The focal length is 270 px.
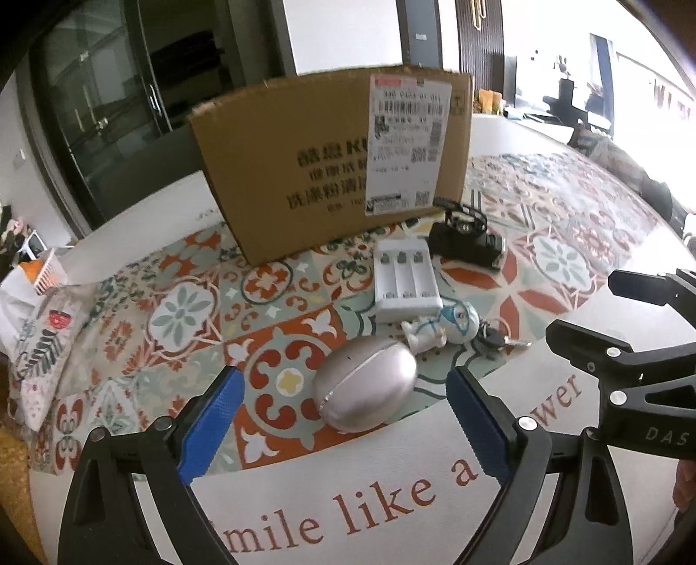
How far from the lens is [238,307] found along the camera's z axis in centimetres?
21.7

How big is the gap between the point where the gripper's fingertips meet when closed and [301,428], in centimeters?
5.6

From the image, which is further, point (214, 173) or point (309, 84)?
point (214, 173)

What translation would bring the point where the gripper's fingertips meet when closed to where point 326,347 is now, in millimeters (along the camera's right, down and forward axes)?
(-13, 1, 53)

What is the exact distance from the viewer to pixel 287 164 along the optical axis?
0.590 feet

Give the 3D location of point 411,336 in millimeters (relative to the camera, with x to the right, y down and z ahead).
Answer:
(41, 25, 160)

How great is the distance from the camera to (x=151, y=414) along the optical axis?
0.514 ft

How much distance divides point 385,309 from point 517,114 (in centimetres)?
308.1

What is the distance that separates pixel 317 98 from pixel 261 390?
20.5cm

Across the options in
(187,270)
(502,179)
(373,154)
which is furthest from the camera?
(502,179)

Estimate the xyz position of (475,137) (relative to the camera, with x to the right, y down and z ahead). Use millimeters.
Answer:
(277, -338, 447)

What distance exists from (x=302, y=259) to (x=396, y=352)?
0.445 ft

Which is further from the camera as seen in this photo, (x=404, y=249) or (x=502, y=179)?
(x=502, y=179)

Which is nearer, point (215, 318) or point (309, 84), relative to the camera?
point (309, 84)

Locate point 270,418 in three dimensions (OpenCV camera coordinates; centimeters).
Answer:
(-4.8, 7.8, 15.4)

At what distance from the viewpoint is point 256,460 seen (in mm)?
135

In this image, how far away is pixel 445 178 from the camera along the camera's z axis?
0.762 ft

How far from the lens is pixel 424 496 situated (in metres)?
0.113

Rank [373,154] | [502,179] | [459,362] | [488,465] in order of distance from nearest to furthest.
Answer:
[488,465] < [459,362] < [373,154] < [502,179]

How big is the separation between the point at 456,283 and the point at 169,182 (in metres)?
0.666

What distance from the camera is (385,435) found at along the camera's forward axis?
140 mm

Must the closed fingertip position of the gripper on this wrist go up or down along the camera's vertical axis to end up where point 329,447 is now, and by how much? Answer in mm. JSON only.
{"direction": "down", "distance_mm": 55}

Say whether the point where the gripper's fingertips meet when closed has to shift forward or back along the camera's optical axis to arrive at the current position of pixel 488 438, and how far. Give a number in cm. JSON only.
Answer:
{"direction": "back", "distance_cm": 6.2}

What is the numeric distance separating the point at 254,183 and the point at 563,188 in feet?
1.472

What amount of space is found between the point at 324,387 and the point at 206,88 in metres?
3.326

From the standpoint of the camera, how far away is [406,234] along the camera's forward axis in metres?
0.251

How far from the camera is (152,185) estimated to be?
0.504 meters
